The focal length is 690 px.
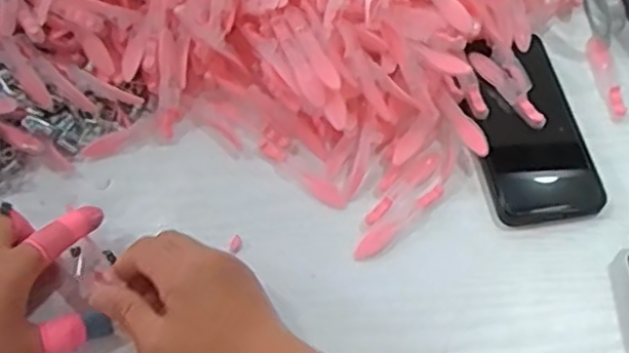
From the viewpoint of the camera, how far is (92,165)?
50.1 cm

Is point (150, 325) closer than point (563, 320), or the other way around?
point (150, 325)

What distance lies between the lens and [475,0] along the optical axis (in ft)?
1.721

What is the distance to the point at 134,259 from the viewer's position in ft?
1.332

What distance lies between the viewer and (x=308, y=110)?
1.581 feet

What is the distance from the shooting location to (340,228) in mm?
469

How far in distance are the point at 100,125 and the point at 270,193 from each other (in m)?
0.136

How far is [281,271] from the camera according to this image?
454 millimetres

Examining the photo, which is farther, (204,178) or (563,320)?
(204,178)

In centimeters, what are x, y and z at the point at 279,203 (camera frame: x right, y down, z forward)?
(-2.4, 1.9, 48.1)

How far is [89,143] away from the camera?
504 millimetres

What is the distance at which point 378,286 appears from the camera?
17.66 inches

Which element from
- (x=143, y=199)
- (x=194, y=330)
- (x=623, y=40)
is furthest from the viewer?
(x=623, y=40)

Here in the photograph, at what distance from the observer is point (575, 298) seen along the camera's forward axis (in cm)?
44.3

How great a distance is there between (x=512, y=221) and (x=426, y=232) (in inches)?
2.35

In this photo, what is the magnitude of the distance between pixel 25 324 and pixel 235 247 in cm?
13.6

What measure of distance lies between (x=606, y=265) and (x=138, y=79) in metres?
0.347

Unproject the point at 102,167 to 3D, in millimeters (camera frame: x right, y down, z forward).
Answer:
(-153, -6, 501)

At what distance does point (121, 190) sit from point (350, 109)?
0.560 feet

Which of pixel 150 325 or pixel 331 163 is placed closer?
pixel 150 325

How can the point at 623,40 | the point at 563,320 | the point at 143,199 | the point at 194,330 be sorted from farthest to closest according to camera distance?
1. the point at 623,40
2. the point at 143,199
3. the point at 563,320
4. the point at 194,330

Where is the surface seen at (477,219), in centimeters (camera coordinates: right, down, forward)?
(11.1, 2.9, 47.2)

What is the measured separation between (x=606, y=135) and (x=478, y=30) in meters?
0.122
